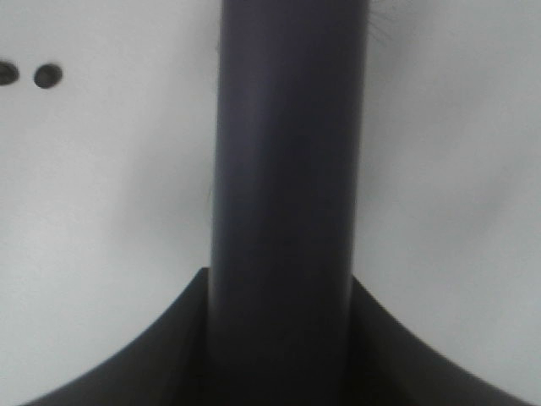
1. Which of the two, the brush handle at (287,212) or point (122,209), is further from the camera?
The farther one is point (122,209).
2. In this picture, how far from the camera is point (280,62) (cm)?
That's 7.8 cm.
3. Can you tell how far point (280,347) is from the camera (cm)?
I'd estimate 8.2 cm.
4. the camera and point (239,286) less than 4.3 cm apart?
nope
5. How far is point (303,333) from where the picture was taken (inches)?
3.3 in, roughly.
